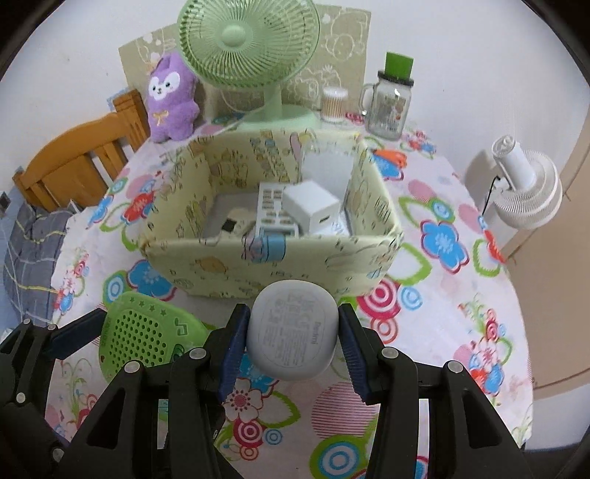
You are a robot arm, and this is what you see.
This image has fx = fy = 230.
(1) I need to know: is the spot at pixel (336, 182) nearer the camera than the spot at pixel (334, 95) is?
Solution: Yes
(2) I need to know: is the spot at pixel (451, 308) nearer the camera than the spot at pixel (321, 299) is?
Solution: No
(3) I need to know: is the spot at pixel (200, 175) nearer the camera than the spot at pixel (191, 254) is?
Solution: No
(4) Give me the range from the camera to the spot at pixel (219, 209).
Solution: 11.0 inches.
